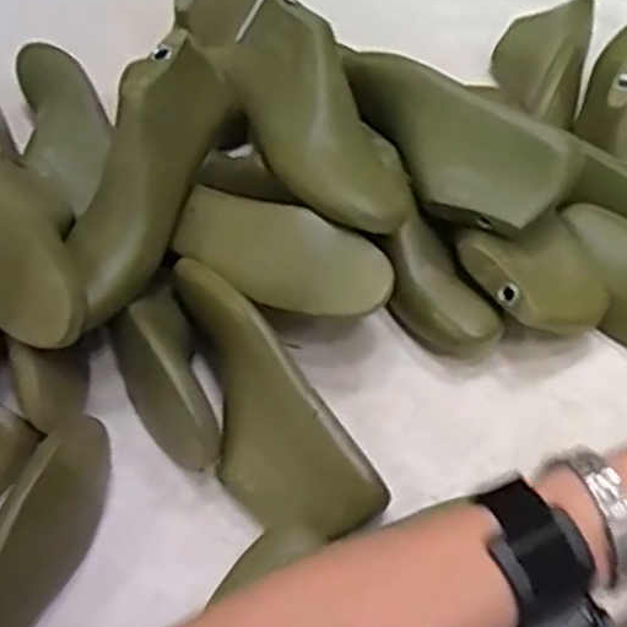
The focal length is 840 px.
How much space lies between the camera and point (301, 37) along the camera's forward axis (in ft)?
2.244

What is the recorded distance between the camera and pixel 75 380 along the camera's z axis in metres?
0.643

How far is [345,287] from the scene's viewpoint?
2.065 feet

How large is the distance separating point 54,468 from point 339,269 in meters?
0.253

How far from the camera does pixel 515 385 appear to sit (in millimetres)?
663

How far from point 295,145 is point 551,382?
27.4cm

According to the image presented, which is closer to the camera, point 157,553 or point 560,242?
point 157,553

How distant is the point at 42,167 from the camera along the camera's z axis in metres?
0.763

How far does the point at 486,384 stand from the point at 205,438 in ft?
0.740

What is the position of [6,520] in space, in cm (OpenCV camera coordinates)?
(-19.0, 12.8, 49.9)

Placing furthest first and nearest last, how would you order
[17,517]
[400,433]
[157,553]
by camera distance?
[400,433] > [157,553] > [17,517]

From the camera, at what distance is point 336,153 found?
2.163ft

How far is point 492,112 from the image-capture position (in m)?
0.658

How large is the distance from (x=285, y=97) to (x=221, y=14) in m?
0.232

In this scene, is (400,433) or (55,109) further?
(55,109)

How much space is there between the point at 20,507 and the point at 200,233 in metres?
0.261

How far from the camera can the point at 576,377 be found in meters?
0.666

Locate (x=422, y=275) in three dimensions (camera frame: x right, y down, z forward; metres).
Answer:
(0.086, -0.029, 0.677)

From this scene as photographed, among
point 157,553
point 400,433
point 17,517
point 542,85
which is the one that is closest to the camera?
point 17,517

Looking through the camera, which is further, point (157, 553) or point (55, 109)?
point (55, 109)

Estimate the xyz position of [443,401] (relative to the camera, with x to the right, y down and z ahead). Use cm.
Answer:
(10.0, 6.9, 64.6)

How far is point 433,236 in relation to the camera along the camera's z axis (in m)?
0.693

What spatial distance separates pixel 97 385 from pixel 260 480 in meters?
0.174
